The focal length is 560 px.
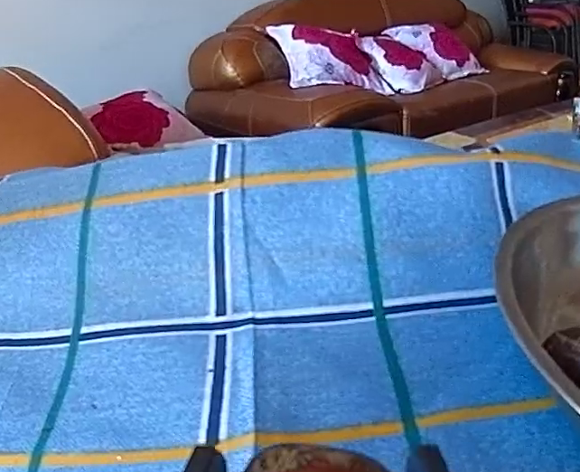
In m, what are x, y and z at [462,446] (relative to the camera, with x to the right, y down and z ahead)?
(0.064, 0.077, 0.188)

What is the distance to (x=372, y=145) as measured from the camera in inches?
12.34

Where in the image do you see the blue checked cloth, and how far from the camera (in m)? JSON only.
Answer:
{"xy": [151, 284], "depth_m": 0.286}

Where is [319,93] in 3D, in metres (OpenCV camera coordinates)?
(0.111, -0.567, 2.145)

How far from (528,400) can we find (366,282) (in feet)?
0.342

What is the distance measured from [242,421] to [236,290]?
85 millimetres

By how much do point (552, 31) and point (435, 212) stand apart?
3.799 metres

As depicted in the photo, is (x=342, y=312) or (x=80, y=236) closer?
(x=342, y=312)

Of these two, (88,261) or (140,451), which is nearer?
(140,451)

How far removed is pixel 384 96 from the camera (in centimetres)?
216.6

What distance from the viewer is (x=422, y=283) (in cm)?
27.8

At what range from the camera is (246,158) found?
314 millimetres

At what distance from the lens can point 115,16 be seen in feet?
7.529

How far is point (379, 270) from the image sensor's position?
0.923ft

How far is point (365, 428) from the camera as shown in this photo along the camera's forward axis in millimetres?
202

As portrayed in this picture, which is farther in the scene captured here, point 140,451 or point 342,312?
point 342,312

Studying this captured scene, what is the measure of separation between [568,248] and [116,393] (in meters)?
0.237

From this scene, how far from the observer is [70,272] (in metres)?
0.290
